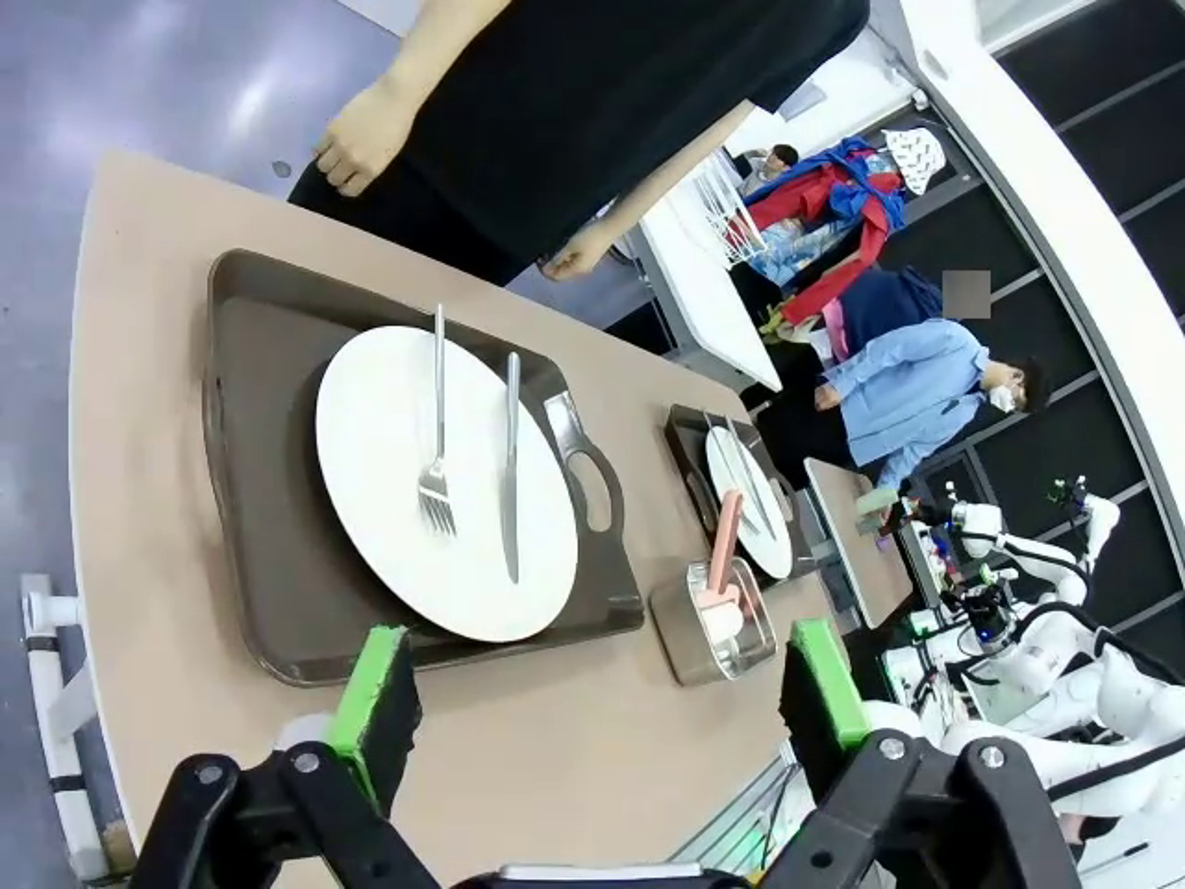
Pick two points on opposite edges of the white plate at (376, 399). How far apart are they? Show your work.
Actual size ~ 25.4 cm
Edge pixels: (359, 337), (532, 633)
Size in pixels = sqrt((532 - 359)**2 + (633 - 337)**2) = 343 px
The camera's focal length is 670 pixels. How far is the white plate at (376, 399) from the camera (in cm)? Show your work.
Distance from the camera = focal length * actual size / size in pixels = 670 * 25.4 / 343 = 49.6 cm
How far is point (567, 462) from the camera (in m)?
0.674
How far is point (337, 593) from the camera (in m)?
0.388
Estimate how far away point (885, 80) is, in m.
3.981
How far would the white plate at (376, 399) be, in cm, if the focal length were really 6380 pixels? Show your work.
Distance from the camera = focal length * actual size / size in pixels = 6380 * 25.4 / 343 = 472.5 cm
